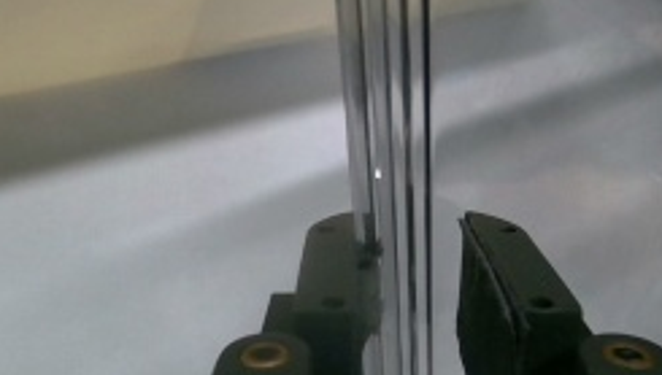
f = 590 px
Input: How far from the camera would you say pixel (x=371, y=360) is?
a: 9 cm
b: 4 cm
c: 3 cm
d: 6 cm
Output: a
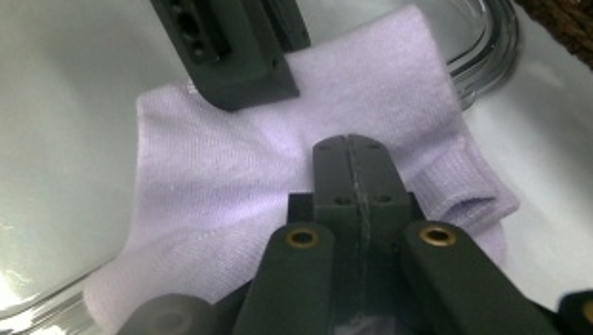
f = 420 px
Input: How far from the camera would you say pixel (x=138, y=52) is?
a: 8 cm
b: 47 cm
c: 15 cm
d: 26 cm
Output: c
